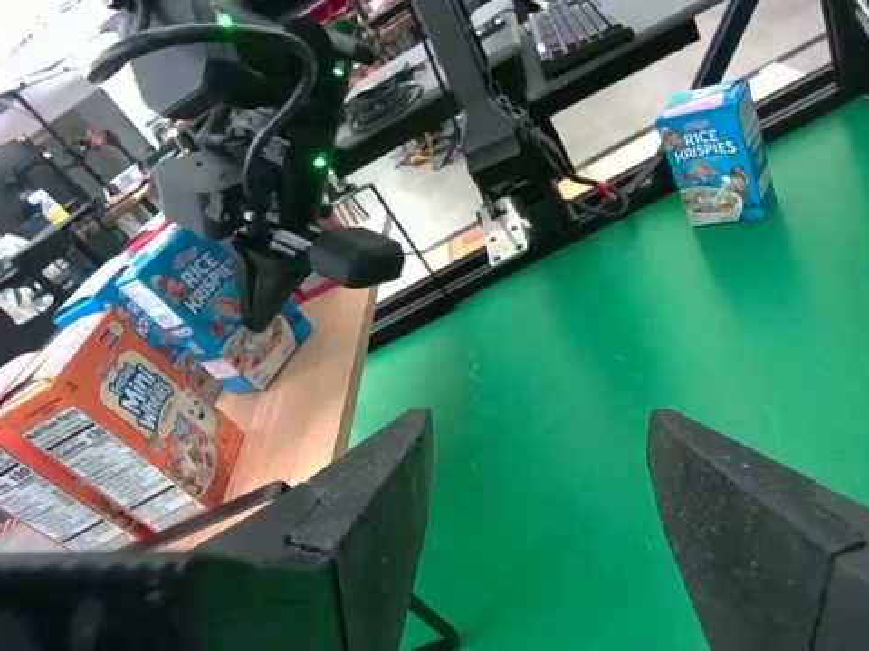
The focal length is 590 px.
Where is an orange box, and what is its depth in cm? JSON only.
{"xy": [104, 407], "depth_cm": 31.3}
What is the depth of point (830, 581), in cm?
5.8
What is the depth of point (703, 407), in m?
0.42
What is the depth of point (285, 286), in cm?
41.8
